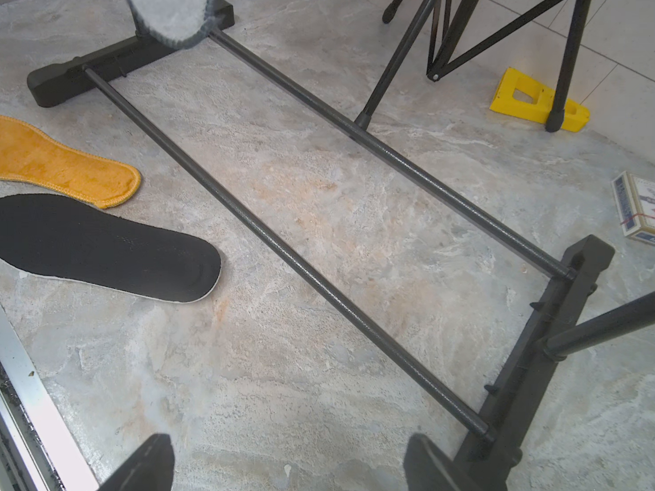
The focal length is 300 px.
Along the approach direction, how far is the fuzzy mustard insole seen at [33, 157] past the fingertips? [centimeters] 28 cm
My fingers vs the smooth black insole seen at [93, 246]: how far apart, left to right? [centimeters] Left: 18 cm
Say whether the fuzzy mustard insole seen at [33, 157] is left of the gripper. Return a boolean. True
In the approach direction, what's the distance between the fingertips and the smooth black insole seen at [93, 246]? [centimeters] 20 cm
